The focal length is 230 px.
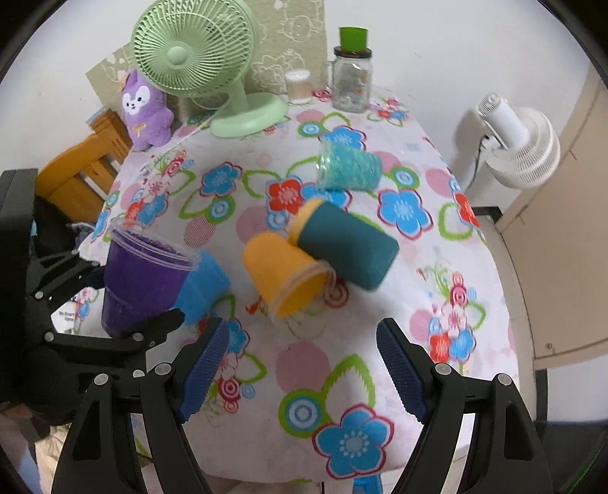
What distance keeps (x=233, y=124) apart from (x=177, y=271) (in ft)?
1.27

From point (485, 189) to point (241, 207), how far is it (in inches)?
47.39

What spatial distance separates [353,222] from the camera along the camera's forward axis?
23.5 centimetres

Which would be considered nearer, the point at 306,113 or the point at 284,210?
the point at 284,210

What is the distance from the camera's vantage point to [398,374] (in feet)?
0.28

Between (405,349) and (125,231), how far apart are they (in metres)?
0.17

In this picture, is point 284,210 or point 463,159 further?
point 463,159

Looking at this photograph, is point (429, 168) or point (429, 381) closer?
point (429, 381)

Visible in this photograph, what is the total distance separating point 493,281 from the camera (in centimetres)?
24.2

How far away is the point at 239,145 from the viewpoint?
0.39 m

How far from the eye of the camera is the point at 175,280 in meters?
0.14

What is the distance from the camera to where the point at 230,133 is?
404 mm

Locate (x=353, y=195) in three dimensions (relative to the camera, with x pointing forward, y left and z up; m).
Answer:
(0.315, -0.072, 0.090)

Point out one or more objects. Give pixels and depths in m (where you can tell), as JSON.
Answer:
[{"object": "green desk fan", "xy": [198, 57]}, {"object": "small clear container", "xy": [298, 87]}, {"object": "yellow cup", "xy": [285, 281], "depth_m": 0.201}, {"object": "purple plush toy", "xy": [144, 110], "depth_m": 0.354}, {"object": "dark teal cup", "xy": [346, 243], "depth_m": 0.227}, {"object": "light teal cup", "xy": [350, 167], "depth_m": 0.271}]

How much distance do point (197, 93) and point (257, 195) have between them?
0.23m

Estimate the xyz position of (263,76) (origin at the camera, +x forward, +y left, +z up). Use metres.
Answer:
(0.427, 0.093, 0.439)

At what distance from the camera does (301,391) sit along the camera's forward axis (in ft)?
0.72

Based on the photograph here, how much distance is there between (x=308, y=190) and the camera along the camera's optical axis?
32.6 centimetres
